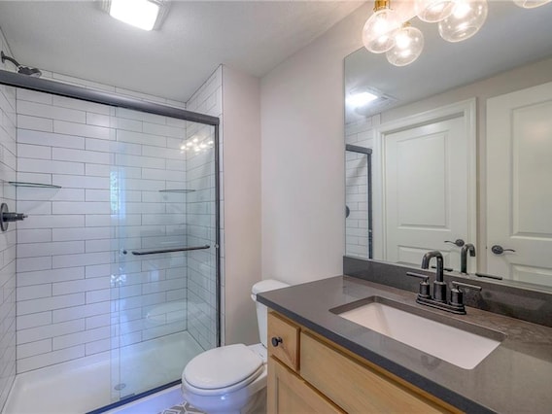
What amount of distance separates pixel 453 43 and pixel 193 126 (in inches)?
67.0

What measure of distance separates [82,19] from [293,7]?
114 cm

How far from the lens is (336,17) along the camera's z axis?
1437mm

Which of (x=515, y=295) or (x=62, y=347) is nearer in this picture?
(x=515, y=295)

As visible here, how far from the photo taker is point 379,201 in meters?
1.33

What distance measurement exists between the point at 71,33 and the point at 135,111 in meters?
0.51

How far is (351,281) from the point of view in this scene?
51.2 inches

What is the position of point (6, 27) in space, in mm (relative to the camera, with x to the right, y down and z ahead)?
(-1516, -1008, 1465)

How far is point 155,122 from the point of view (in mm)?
2046

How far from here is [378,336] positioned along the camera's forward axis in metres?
0.72

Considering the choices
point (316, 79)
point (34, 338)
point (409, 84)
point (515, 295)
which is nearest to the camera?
point (515, 295)

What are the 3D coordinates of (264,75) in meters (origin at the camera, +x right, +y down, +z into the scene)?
(-0.09, -1.01, 2.03)

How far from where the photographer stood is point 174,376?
1.81m

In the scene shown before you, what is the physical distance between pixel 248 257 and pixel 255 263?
3.2 inches

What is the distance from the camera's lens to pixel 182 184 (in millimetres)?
2191

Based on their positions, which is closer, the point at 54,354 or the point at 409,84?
the point at 409,84

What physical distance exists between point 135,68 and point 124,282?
5.24 feet

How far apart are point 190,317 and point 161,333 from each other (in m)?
0.24

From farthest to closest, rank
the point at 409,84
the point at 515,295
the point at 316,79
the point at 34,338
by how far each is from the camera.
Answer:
the point at 34,338
the point at 316,79
the point at 409,84
the point at 515,295

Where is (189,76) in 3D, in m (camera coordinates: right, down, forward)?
(-0.68, -1.02, 2.07)

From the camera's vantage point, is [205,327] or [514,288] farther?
[205,327]

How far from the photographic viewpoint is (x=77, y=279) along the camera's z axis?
81.4 inches

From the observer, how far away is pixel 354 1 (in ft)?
4.34
